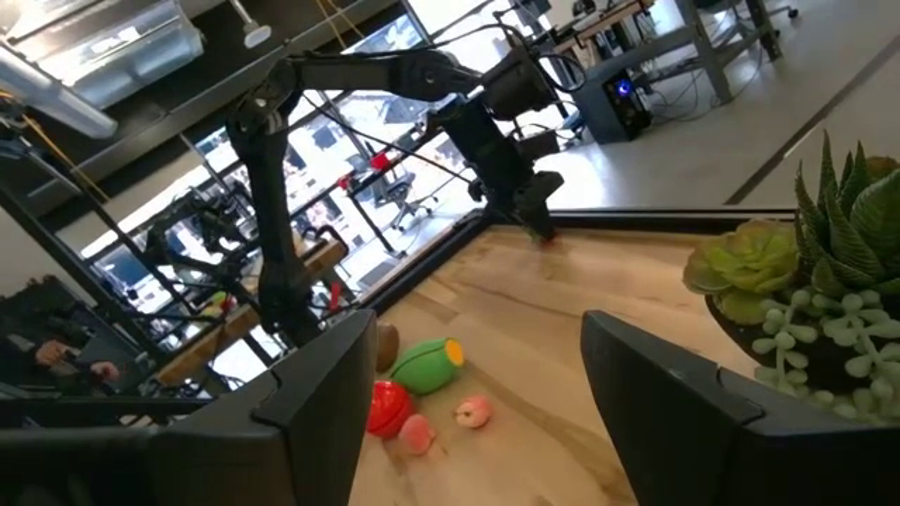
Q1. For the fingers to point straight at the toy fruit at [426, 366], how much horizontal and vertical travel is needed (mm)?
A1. left: 32 / down: 214

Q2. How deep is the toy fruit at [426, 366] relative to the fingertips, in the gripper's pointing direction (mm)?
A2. 293

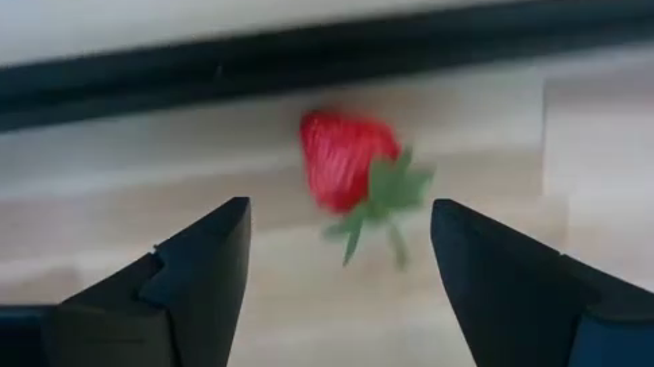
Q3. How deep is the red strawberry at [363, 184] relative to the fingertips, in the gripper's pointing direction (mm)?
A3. 62

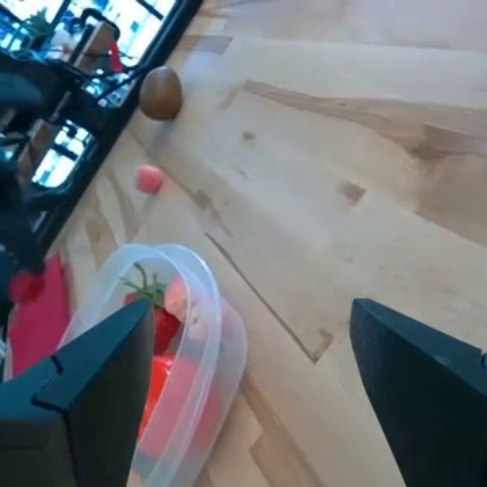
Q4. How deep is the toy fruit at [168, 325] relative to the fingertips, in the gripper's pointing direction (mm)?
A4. 152

